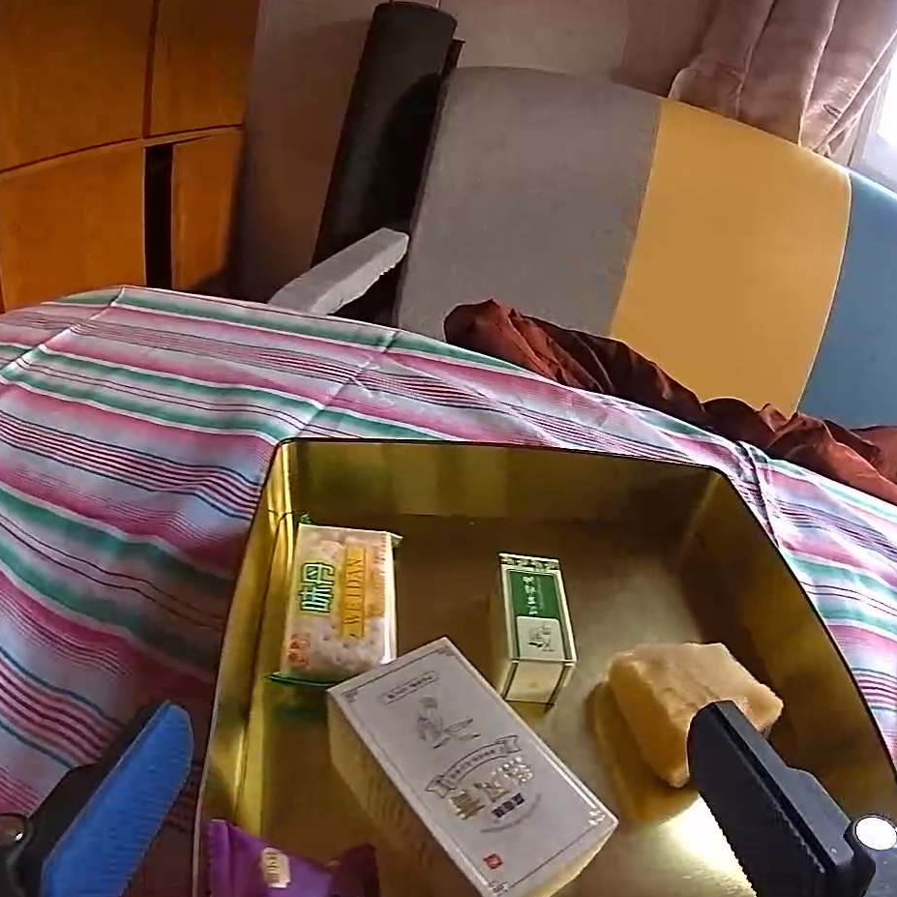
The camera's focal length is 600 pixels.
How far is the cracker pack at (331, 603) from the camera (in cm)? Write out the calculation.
Actual span ≈ 5.0 cm
Edges: (290, 599), (395, 611)
Apparent span = √((395 - 290)² + (611 - 599)²) = 106 px
Distance from the camera = focal length · actual span / apparent span = 600 · 5.0 / 106 = 28.3 cm
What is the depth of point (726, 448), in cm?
47.7
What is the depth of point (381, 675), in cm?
20.5
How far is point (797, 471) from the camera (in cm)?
47.7
